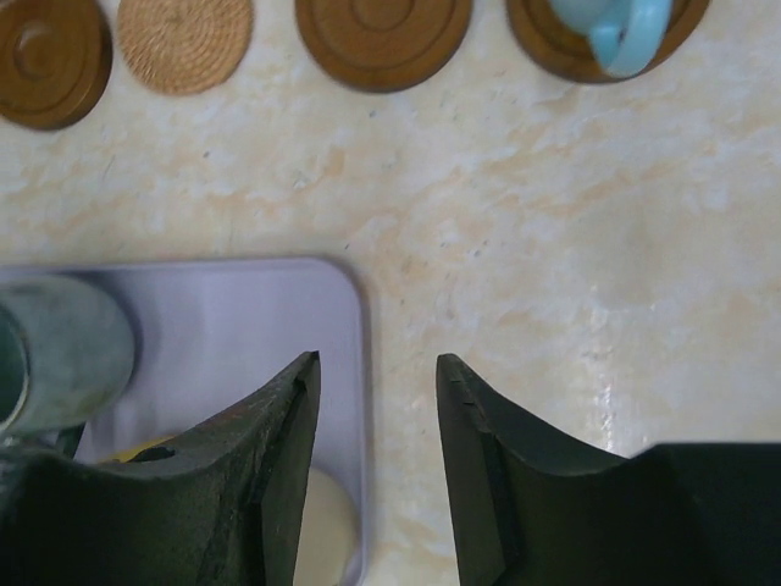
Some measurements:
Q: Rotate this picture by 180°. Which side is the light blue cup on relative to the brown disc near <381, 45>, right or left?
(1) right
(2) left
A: 2
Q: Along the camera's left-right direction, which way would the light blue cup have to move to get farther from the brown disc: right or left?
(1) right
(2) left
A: 1
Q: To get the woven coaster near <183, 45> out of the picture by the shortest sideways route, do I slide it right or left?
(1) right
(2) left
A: 2
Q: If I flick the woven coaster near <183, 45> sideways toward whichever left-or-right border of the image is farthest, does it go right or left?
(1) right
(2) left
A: 1
